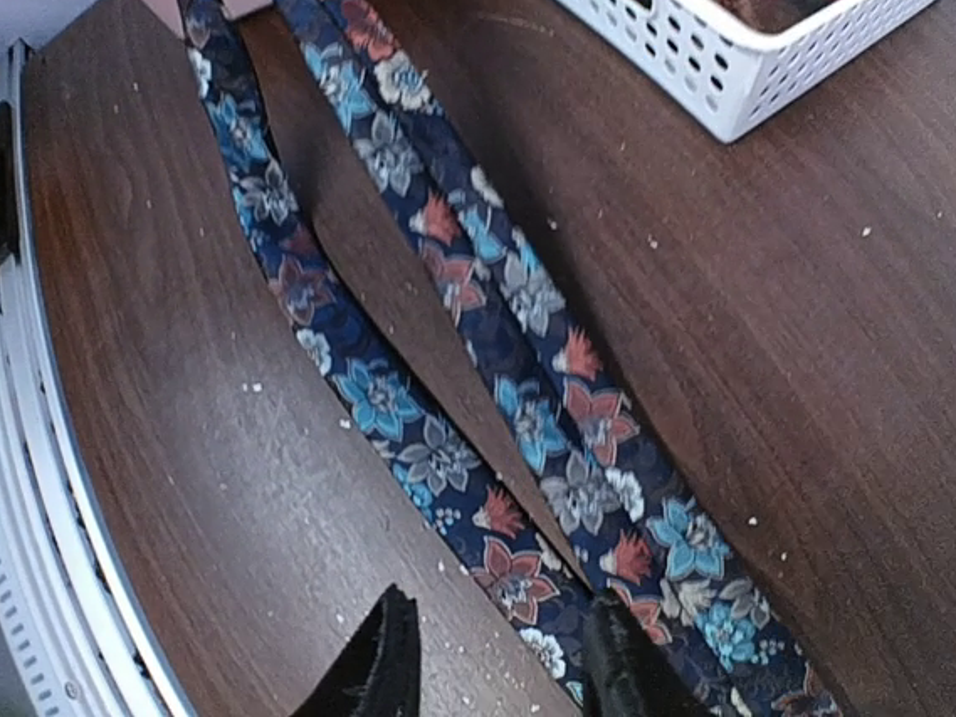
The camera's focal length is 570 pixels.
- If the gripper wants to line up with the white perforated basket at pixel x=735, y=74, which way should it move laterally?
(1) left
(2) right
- (2)
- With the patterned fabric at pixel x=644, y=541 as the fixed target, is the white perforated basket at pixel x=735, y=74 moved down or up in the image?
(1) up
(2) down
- (2)
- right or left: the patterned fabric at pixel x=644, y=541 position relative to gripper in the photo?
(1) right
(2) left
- (1)
